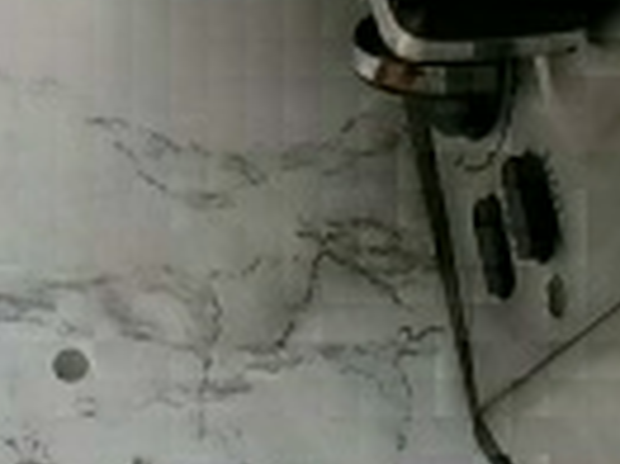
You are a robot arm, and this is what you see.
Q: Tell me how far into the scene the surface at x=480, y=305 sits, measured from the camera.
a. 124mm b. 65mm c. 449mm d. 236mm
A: d
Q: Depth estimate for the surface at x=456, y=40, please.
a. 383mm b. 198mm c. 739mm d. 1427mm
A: b
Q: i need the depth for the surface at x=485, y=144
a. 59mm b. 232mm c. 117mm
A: b
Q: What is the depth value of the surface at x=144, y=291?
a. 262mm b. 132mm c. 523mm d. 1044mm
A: a
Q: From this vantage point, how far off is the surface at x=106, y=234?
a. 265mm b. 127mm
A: a
